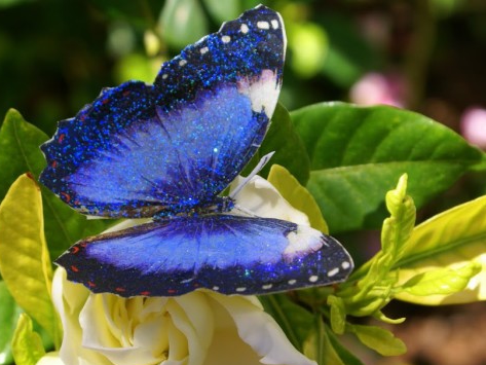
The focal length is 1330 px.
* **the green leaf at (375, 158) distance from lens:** 392 mm.
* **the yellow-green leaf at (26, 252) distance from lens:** 342 mm.
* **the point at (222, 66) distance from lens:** 332 mm.
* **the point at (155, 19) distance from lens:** 468 mm.
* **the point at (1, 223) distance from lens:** 337 mm.
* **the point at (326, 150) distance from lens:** 396 mm.
